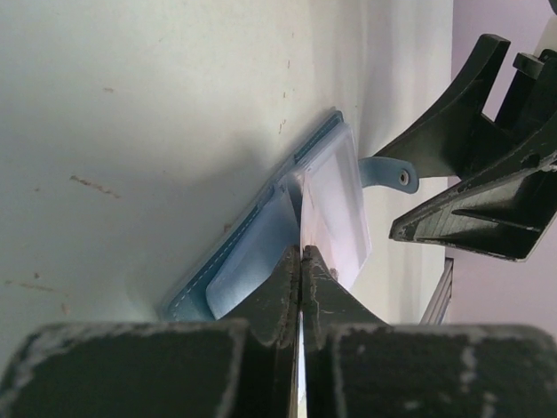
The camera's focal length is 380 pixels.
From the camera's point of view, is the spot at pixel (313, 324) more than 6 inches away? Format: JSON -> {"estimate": false}
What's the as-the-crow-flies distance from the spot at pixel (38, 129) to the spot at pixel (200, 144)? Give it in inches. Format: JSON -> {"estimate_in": 2}
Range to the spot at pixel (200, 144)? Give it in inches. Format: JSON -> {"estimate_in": 5}
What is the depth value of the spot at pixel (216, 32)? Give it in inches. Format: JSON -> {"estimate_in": 6}
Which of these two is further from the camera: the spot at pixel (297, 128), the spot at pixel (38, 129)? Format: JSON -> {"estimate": "spot at pixel (297, 128)"}
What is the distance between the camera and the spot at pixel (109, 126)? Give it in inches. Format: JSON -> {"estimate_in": 4}
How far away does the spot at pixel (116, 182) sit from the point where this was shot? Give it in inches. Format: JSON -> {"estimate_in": 4}
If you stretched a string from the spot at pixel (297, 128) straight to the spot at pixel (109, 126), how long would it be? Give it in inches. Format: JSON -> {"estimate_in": 4}
